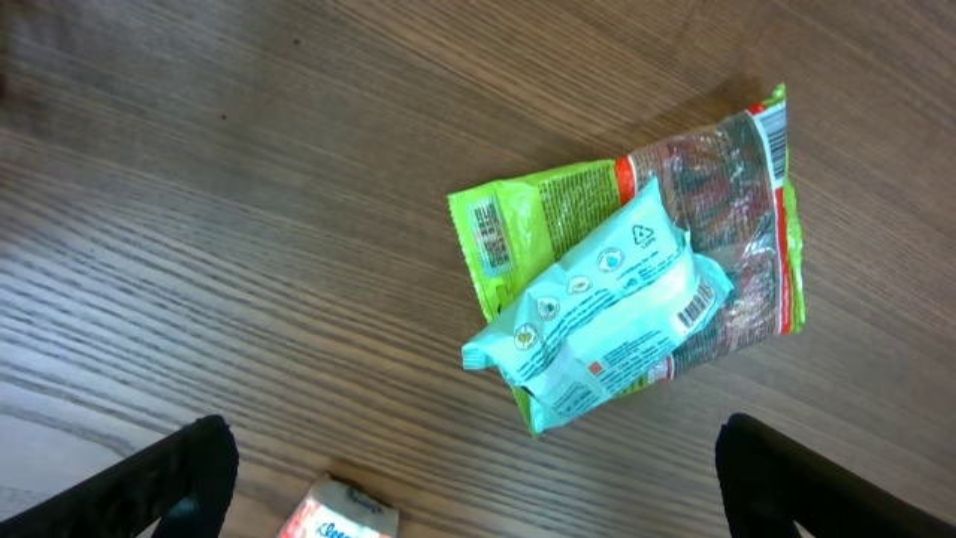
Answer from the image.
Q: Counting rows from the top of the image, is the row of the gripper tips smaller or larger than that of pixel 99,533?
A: smaller
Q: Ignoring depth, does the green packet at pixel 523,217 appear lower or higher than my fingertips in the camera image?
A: higher
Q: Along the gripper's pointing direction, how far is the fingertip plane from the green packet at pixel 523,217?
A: 15.1 cm
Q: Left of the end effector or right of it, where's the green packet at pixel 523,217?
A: right
